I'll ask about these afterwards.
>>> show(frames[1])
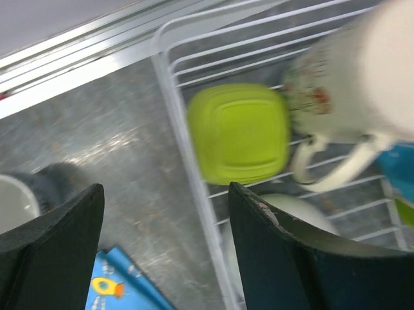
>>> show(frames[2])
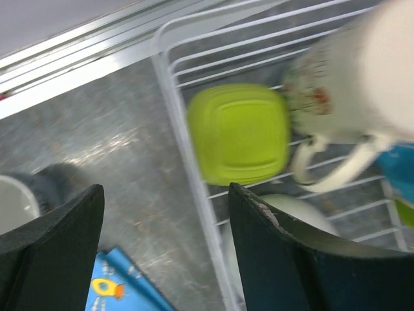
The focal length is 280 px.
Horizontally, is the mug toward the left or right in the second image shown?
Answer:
right
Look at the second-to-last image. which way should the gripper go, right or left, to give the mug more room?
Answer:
left
